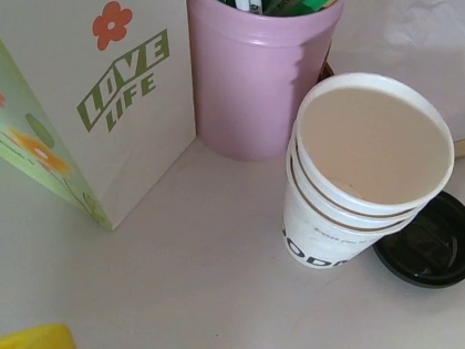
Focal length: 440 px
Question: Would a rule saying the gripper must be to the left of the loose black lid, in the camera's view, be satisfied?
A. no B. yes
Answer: B.

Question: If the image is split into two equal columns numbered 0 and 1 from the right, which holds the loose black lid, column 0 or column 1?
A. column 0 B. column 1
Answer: A.

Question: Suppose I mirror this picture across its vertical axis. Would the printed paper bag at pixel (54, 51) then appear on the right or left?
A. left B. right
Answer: B.

